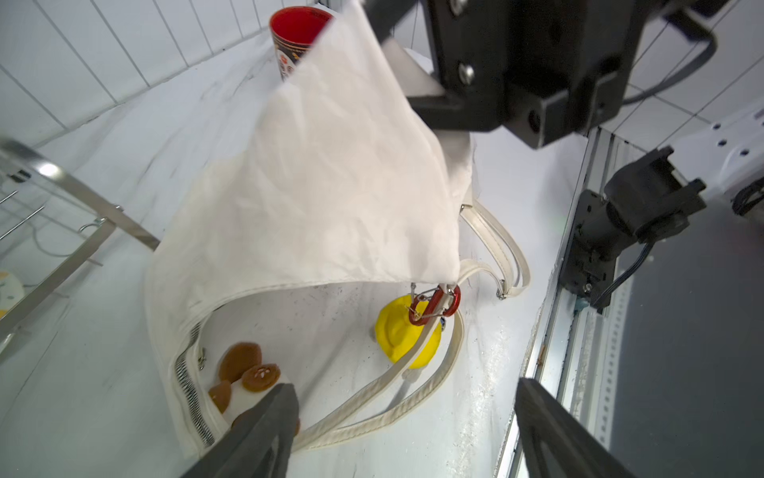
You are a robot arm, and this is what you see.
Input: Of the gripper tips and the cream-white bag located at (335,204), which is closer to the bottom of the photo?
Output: The gripper tips.
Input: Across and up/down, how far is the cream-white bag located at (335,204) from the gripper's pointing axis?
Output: 0.9in left; 2.0in up.
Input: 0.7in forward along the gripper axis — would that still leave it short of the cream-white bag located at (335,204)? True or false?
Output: True.
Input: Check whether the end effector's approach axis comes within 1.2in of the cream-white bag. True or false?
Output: False.
